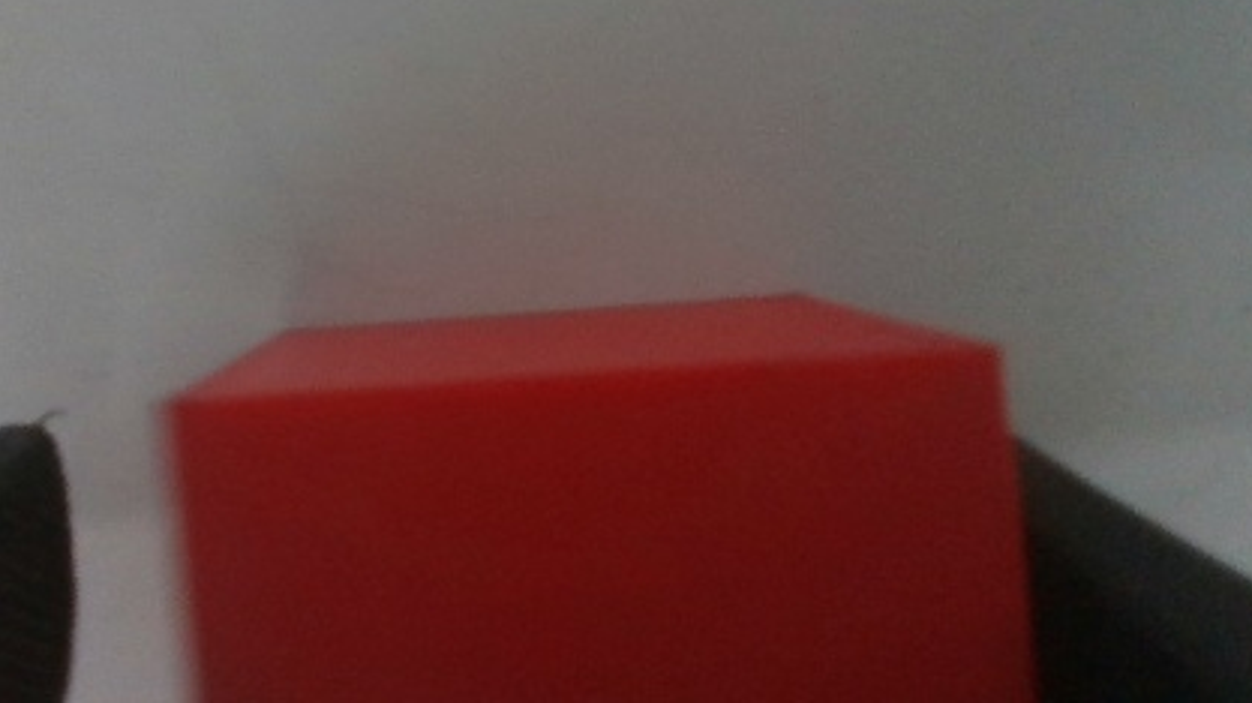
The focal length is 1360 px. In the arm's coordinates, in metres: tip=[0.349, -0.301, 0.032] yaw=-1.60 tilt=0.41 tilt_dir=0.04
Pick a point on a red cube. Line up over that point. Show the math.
Red cube: at (665, 503)
Going straight down, the gripper lands at: (486, 496)
Error right in the picture ~ 0.012 m
Error up in the picture ~ 0.005 m
Picture right, in the arm's axes = (cos(yaw), sin(yaw)) = (cos(-1.60), sin(-1.60)) = (-0.029, -1.000)
Picture up, in the arm's axes = (-sin(yaw), cos(yaw)) = (1.000, -0.029)
Move = error right * picture right + error up * picture up = 0.012 * (-0.029, -1.000) + 0.005 * (1.000, -0.029) = (0.005, -0.012) m
Goal = tip + move = (0.349, -0.301) + (0.005, -0.012) = (0.354, -0.313) m
Length of the move = sqrt(0.005**2 + (-0.012)**2) = 0.013 m
Lined up before moving (within 0.02 m)? 0.013 < 0.02, so yes
